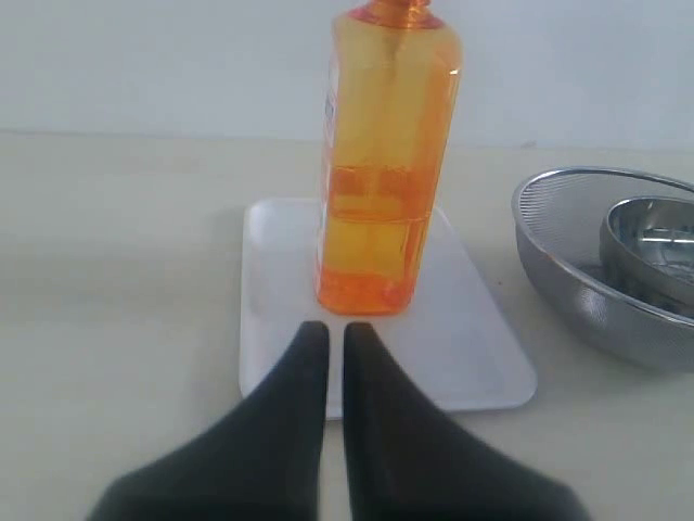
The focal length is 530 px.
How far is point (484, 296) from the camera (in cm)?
43.3
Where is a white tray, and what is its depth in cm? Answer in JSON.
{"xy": [451, 341], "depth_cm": 38.7}
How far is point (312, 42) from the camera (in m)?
0.601
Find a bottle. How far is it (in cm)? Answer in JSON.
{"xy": [396, 59], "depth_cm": 29.9}
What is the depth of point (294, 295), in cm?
41.5
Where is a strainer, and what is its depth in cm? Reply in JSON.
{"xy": [562, 205], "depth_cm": 46.6}
